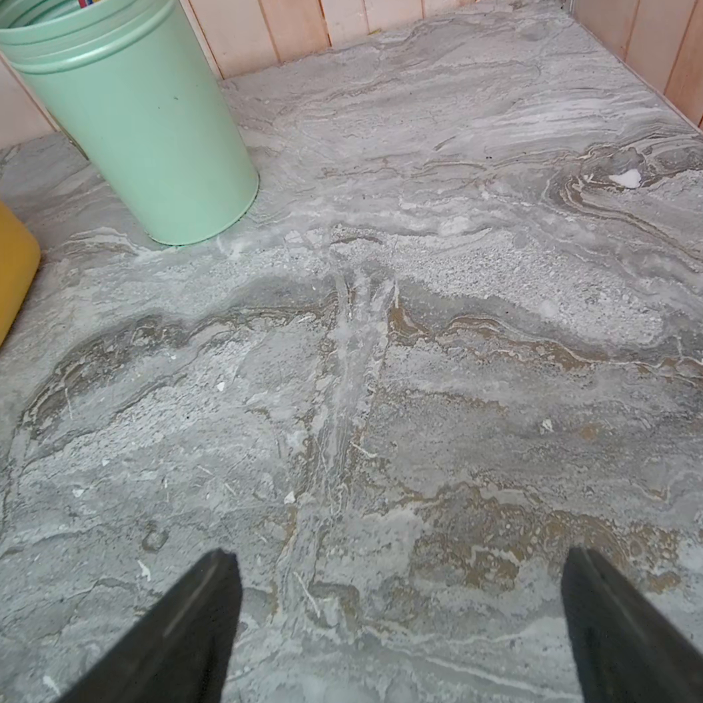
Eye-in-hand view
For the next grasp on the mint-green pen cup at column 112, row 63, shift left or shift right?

left

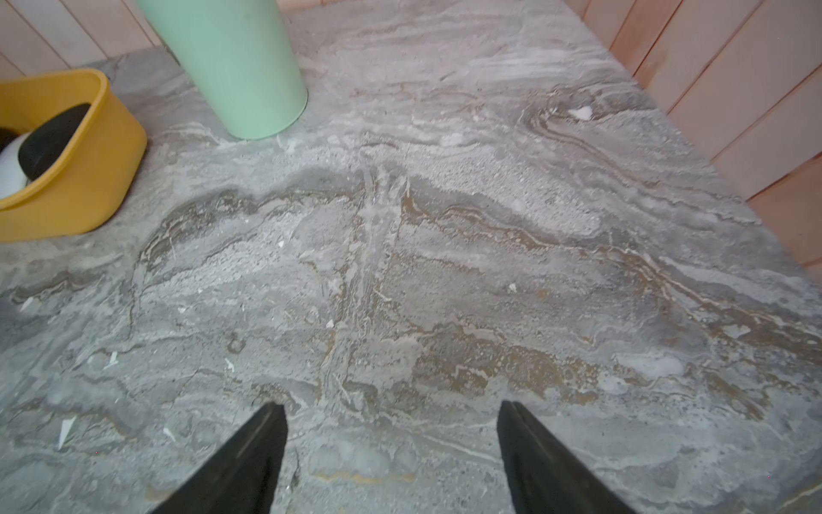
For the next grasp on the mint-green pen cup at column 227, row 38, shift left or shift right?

left

